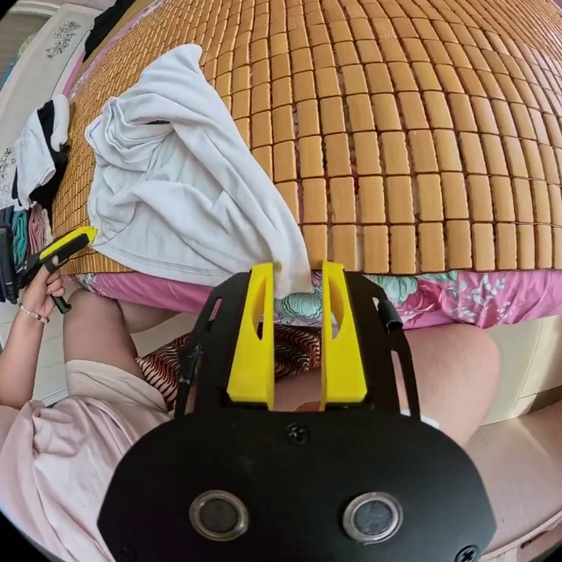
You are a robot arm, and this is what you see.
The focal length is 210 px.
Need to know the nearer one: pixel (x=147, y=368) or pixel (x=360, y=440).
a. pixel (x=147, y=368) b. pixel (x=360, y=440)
b
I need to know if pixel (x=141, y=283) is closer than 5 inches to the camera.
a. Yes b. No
b
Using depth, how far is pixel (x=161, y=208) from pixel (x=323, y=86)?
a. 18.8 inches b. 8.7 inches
b
